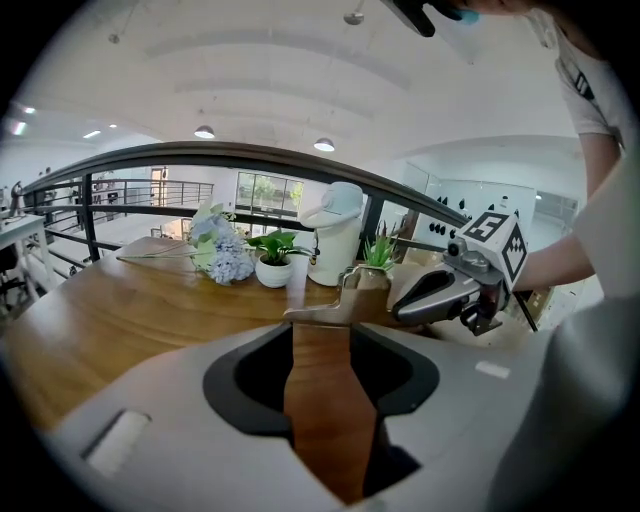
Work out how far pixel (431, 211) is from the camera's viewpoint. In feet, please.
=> 2.0 feet
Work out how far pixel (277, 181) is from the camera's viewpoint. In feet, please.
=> 15.8 feet
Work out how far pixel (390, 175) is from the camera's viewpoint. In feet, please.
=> 9.9 feet
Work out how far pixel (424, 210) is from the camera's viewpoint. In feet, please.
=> 2.0 feet
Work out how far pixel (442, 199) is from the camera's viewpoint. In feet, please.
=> 10.7 feet
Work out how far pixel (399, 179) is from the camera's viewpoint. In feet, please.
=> 9.3 feet
